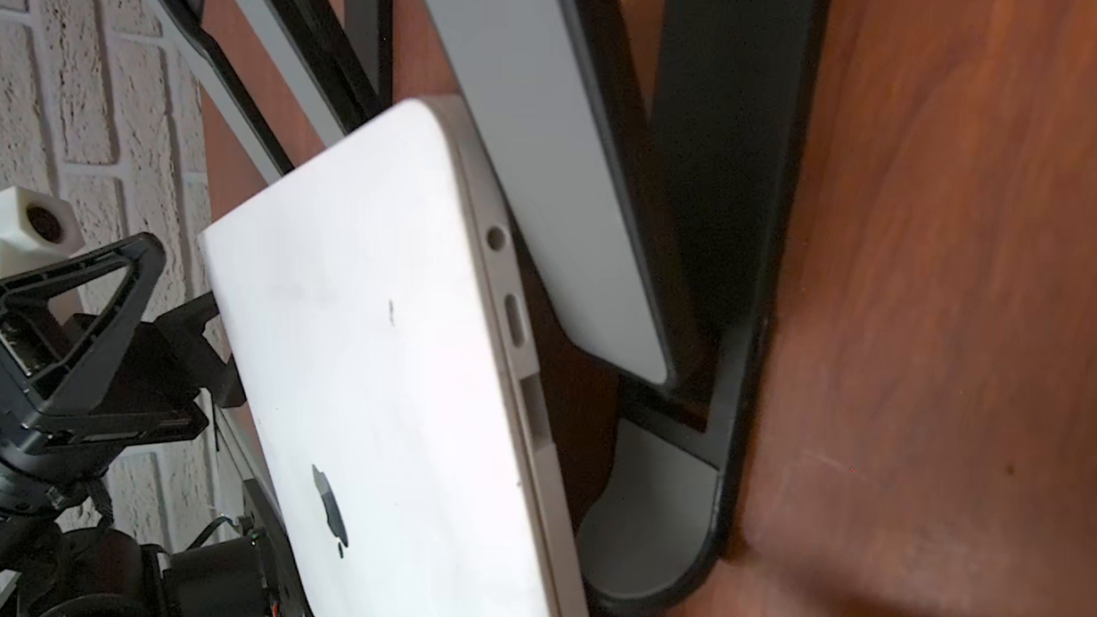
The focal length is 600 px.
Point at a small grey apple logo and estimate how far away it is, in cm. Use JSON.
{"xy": [331, 508], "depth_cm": 22.5}
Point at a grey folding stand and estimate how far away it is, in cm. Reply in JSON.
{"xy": [628, 188], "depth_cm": 7.8}
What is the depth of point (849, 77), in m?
0.09
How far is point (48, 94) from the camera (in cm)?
54.2
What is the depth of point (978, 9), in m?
0.08
